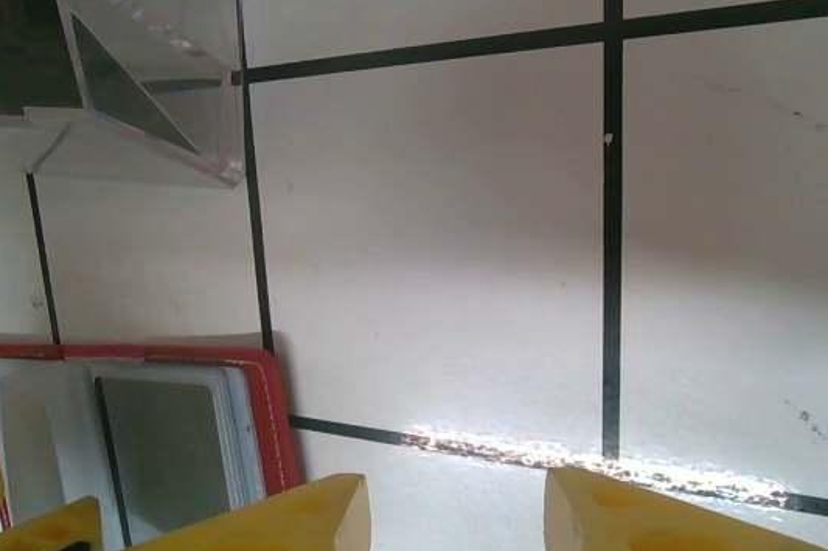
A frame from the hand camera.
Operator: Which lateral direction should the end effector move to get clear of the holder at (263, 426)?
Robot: Right
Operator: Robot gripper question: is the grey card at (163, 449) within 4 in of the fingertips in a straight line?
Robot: No
